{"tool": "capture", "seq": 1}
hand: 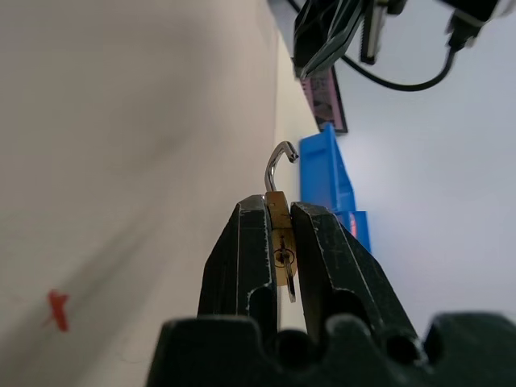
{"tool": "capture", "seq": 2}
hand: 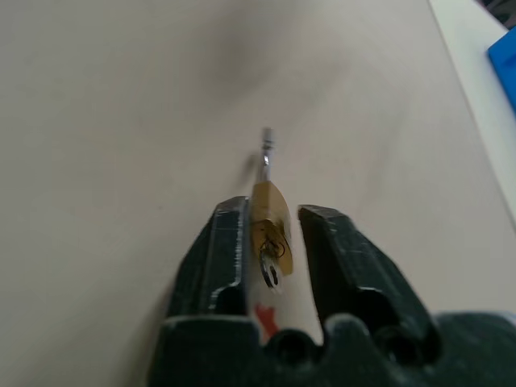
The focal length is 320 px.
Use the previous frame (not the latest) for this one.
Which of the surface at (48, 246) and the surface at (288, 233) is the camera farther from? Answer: surface at (48, 246)
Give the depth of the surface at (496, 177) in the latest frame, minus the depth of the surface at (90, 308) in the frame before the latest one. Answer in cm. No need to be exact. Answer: 13
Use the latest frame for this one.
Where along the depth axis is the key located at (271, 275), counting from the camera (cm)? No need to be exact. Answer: 10
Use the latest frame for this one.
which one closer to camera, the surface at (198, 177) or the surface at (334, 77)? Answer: surface at (198, 177)
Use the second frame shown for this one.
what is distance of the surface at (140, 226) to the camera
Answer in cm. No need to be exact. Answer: 10
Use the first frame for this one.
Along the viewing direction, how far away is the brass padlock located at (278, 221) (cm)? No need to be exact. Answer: 9
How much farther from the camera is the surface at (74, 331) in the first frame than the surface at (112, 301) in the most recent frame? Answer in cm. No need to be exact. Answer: 4
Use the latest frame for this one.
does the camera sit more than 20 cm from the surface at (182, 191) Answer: no
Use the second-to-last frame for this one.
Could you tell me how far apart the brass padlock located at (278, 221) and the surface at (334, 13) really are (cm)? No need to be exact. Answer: 12
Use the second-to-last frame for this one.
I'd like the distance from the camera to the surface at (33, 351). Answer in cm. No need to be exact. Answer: 11
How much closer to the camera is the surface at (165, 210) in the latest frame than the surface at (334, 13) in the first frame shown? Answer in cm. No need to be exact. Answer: 5
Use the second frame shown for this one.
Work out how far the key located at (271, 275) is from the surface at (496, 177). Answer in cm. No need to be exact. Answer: 26
